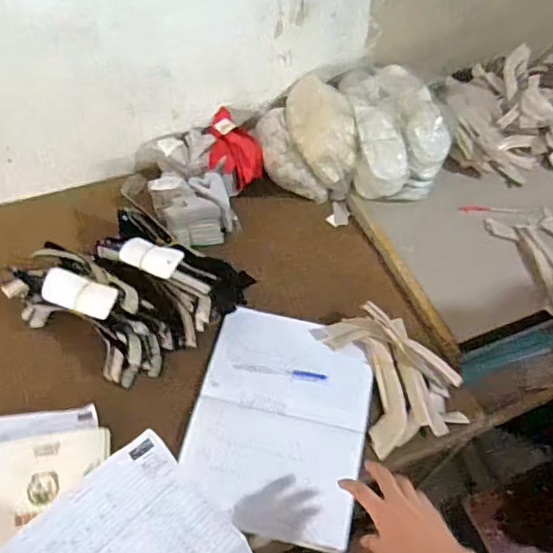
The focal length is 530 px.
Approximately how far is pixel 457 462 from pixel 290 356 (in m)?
0.421

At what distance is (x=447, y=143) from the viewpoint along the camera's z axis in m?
0.965

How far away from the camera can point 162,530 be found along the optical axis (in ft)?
1.571

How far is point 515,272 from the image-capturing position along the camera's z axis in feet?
3.077

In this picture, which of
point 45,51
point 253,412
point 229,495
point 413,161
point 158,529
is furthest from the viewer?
point 413,161

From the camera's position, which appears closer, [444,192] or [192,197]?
[192,197]

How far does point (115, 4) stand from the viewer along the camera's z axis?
840 millimetres

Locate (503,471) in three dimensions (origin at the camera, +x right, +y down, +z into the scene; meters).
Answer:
(0.428, 0.369, 0.959)

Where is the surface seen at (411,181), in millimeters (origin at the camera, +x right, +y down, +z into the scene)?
(241, -162, 975)

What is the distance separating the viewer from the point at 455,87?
1136mm

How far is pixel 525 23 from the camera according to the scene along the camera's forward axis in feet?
4.213

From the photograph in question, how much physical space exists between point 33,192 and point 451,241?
2.479 feet

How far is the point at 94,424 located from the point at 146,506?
27.7cm

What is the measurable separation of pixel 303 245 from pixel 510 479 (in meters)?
0.586

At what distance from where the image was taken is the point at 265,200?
3.268 ft

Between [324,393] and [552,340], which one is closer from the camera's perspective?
[324,393]

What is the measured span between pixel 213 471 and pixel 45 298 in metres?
0.344

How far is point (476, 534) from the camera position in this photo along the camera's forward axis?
3.071ft

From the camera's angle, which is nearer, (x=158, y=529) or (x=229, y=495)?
(x=158, y=529)

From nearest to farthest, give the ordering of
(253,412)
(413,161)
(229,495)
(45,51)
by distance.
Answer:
(229,495), (253,412), (45,51), (413,161)

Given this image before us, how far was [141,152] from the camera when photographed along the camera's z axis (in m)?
1.011

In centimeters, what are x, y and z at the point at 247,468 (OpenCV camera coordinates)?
(-4.1, 26.8, 71.4)

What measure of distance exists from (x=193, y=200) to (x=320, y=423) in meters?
0.420
